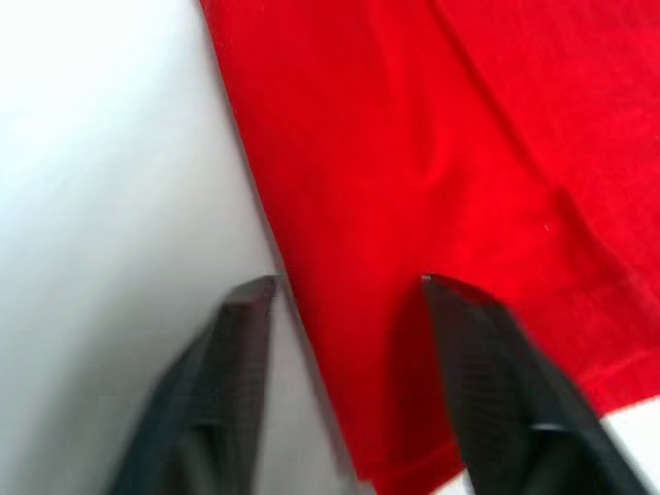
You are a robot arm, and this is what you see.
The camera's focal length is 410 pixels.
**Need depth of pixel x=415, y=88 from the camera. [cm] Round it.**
approximately 12 centimetres

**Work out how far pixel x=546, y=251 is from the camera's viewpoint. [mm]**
approximately 110 millimetres

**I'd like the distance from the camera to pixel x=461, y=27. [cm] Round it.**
approximately 13 centimetres

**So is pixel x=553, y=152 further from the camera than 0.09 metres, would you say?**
yes

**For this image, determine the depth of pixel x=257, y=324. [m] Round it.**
approximately 0.08 metres

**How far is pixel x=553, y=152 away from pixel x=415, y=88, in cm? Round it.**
approximately 4 centimetres

